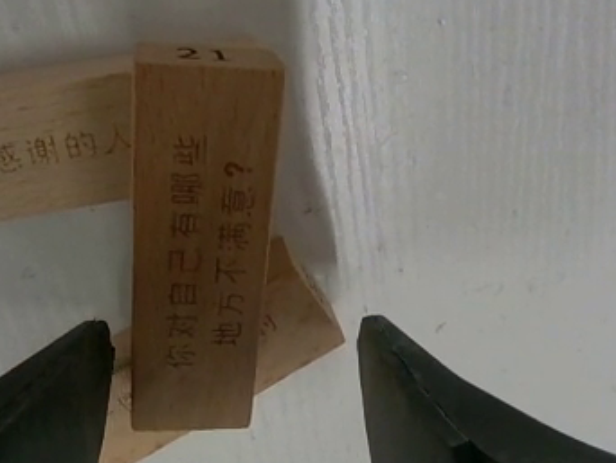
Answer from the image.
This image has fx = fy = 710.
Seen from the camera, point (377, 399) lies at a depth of 12.7 centimetres.
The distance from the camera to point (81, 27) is 13.0 centimetres.
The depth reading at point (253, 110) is 11.4 centimetres.
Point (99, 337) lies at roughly 13.5 centimetres from the camera.
